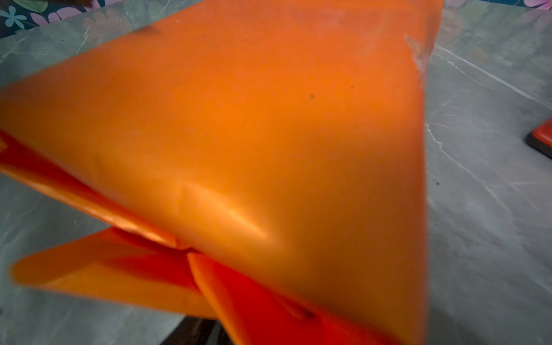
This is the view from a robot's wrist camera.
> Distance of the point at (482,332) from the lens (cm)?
8.5
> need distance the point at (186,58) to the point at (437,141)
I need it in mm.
172
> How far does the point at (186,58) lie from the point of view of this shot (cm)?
7.3
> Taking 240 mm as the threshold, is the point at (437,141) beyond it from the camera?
No
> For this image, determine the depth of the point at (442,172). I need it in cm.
13.2
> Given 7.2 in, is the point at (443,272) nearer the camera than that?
Yes
